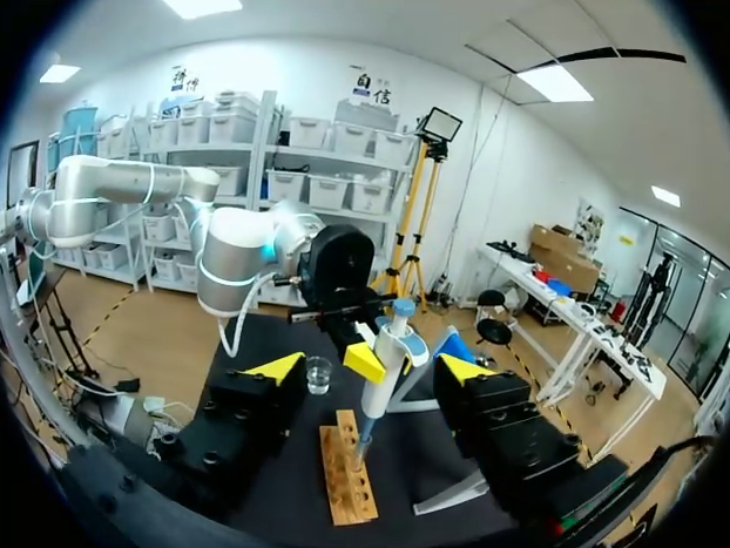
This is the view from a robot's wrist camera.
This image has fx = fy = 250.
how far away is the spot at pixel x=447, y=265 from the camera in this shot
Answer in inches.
108.7 in.
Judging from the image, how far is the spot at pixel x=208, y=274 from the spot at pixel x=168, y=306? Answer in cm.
213.7 cm.
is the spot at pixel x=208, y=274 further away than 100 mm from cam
Yes.
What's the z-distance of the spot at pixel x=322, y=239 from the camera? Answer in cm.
25.4 cm.
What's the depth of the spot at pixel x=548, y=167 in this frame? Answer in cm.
246.5 cm.
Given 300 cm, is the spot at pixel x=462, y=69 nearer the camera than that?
Yes.
